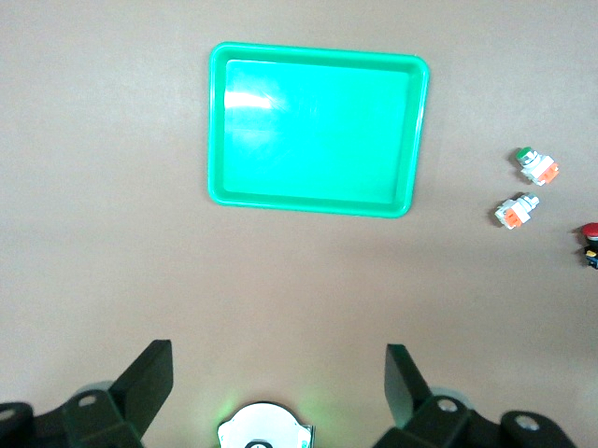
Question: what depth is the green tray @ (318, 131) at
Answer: 0.598 m.

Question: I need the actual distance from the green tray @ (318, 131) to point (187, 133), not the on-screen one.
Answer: 0.218 m.

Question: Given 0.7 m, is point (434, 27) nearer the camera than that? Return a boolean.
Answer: True

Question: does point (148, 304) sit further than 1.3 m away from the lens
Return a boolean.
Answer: False

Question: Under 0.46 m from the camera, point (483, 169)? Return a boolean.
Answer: False

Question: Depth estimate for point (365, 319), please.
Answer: 0.682 m.

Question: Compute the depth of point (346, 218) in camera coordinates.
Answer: 0.634 m.

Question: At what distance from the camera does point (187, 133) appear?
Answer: 0.602 m.

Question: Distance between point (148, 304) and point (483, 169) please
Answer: 0.650 m.

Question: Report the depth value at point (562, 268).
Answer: 0.651 m.

